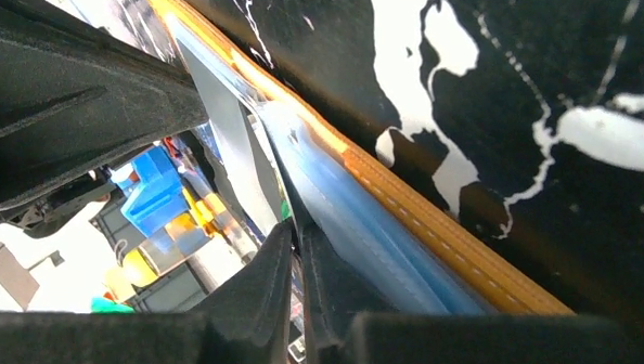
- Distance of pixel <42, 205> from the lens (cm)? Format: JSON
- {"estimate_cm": 35.7}
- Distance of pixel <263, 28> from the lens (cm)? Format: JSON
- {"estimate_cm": 9.4}
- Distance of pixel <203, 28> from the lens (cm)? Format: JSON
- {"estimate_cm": 11.9}
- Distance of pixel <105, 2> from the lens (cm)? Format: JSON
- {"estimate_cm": 28.0}
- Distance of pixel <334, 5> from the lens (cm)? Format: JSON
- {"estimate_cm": 6.6}
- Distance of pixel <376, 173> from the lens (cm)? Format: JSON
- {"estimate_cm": 8.6}
